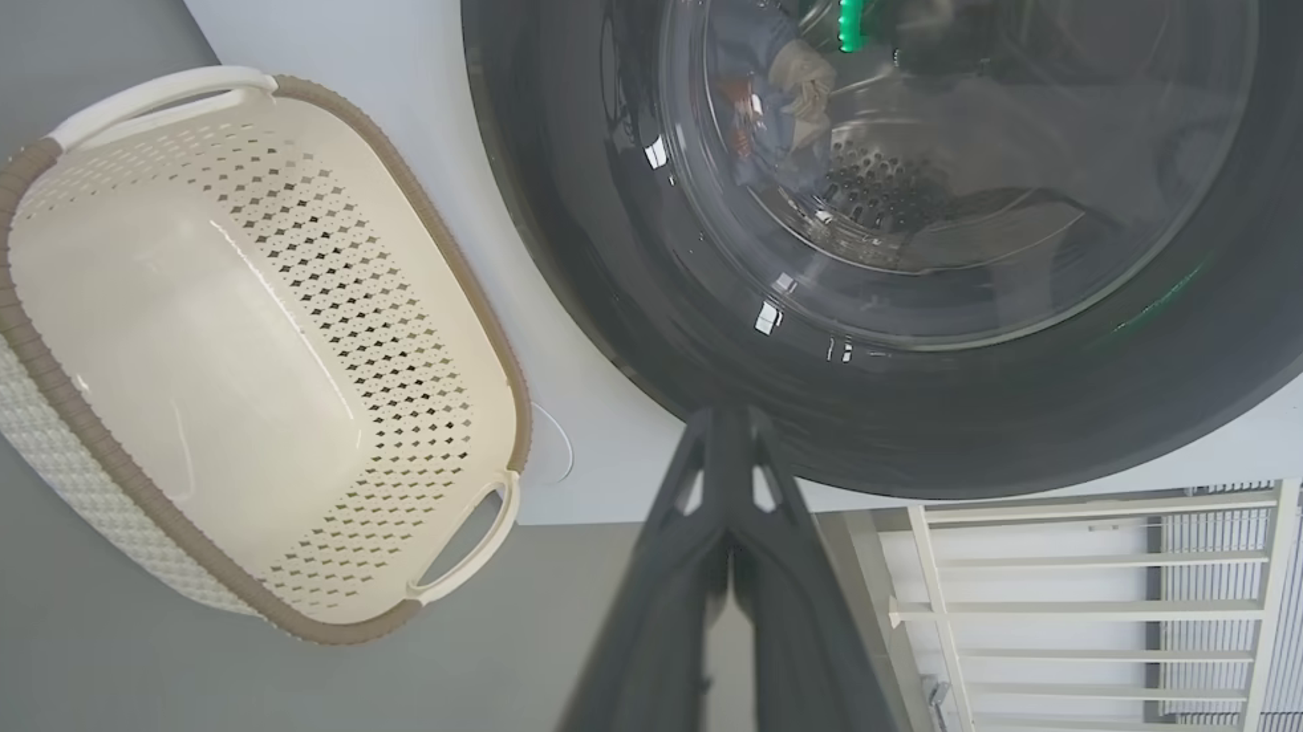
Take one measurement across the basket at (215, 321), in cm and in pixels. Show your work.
Physical size ≈ 28.6 cm
Endpoints: (76, 115), (413, 613)
Apparent size = √((413 - 76)² + (613 - 115)²) = 601 px
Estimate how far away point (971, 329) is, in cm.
36.9
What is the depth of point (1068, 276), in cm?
34.6
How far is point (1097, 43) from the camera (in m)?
0.304
